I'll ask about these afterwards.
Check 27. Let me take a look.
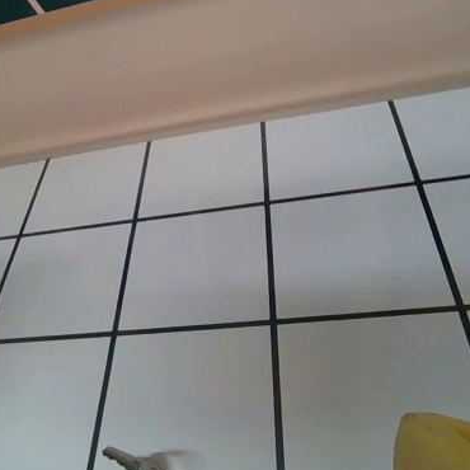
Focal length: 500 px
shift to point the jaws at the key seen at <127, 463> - Left 2.3 centimetres, down 14.1 centimetres.
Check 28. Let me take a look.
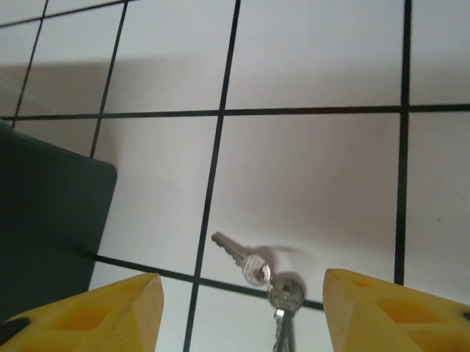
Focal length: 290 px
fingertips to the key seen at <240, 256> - 6.4 centimetres.
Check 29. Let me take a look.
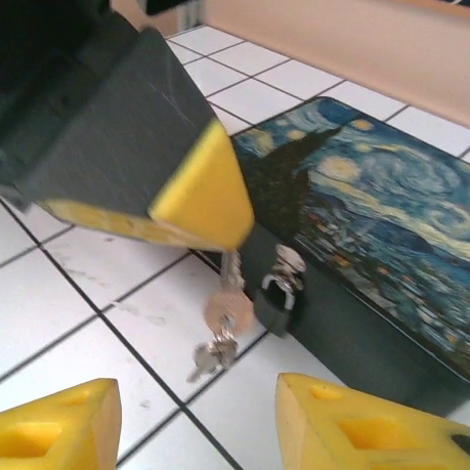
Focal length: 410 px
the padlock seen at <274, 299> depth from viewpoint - 28.3 centimetres.
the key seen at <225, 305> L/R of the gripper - Right.
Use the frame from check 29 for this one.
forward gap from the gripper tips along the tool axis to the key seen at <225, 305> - 4.1 centimetres.
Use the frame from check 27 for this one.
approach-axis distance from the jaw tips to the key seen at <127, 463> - 12.0 centimetres.
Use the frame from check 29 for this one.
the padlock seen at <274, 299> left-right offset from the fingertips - Right 5.9 centimetres.
